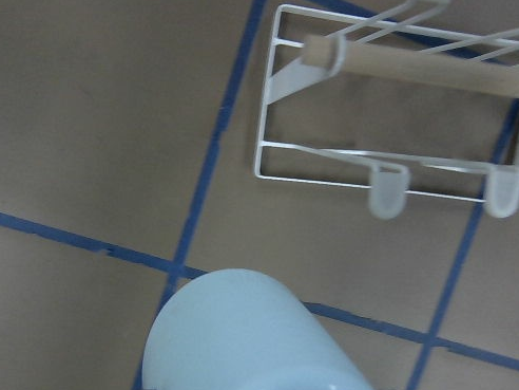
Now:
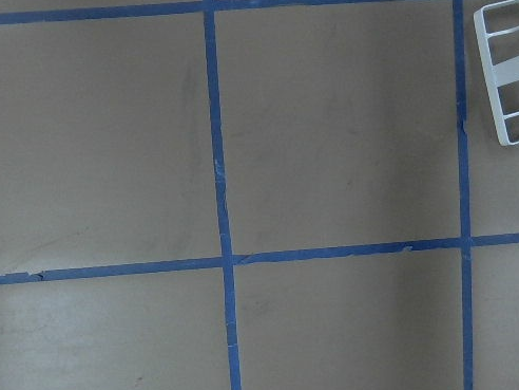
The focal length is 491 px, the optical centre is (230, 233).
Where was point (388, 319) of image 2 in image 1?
[56, 324]
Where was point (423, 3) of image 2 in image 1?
out of view
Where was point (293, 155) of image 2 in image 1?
[2, 89]
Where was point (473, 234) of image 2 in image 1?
[188, 263]
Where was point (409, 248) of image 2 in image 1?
[107, 252]
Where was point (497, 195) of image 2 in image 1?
[231, 230]
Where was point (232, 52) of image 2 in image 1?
out of view
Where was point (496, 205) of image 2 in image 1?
[225, 241]
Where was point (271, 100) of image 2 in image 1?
out of view
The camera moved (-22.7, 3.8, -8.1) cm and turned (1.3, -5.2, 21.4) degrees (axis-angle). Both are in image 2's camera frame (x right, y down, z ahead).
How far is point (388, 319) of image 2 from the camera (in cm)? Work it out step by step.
Same point in image 1: (56, 324)
Lens distortion: small
Without the rotation = (56, 324) rotated by (-1.3, 5.2, -21.4) degrees = (149, 381)
Disparity in x = 149 − 388 = -239 px
Pixels from centre = 149 − 230 = -81 px
Depth = (focal length × move right − pixels from centre × move ahead) / disparity = (491 × (-22.7) − (-81) × (-8.1)) / (-239) = (-11145.7 − 656.1) / (-239) = -11801.8 / (-239) = 49.4 cm
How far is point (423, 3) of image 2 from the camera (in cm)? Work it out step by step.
Same point in image 1: out of view, so can't triangulate
Depth ≈ 46.4 cm
